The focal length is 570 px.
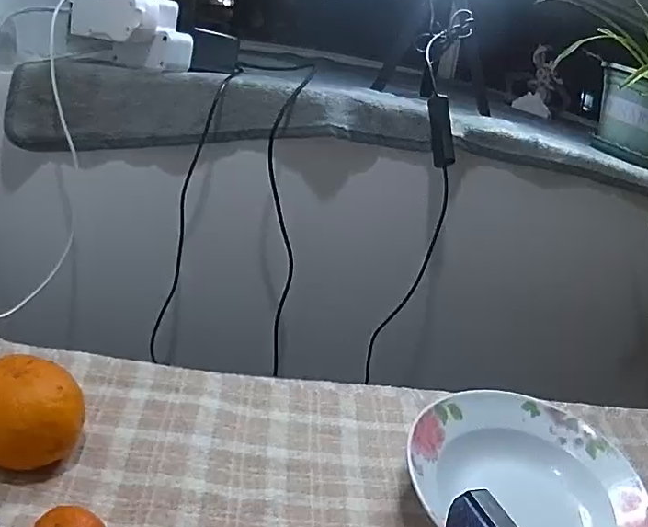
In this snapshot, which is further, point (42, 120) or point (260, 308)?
point (260, 308)

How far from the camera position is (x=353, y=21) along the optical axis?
1.249 meters

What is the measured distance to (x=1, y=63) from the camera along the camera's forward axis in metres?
0.489

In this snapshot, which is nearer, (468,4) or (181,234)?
(181,234)

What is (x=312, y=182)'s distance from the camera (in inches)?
21.61

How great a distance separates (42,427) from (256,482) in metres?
0.130

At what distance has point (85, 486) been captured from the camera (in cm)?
28.2

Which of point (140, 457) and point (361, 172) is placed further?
point (361, 172)

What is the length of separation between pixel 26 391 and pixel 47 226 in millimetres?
310

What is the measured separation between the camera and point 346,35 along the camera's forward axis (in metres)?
1.261

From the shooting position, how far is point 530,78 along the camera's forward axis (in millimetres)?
1235

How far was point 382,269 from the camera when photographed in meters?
0.596

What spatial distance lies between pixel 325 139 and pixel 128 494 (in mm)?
368

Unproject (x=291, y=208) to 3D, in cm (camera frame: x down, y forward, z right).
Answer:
(-5.5, 55.8, -3.1)

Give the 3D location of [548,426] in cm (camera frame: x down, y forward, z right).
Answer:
(11.3, 38.3, 16.9)

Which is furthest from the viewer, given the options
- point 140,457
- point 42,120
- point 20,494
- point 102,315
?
point 102,315

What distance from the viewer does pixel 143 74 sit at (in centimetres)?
48.6

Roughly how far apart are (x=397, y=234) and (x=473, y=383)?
0.732 feet

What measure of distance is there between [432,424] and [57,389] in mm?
234

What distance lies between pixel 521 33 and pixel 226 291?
104.9cm

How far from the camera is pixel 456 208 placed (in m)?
0.576

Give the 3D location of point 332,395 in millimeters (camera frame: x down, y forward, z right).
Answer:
(97, 411, 7)

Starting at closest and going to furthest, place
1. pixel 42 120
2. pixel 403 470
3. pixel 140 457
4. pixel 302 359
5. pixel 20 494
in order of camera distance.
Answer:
pixel 20 494 → pixel 140 457 → pixel 403 470 → pixel 42 120 → pixel 302 359
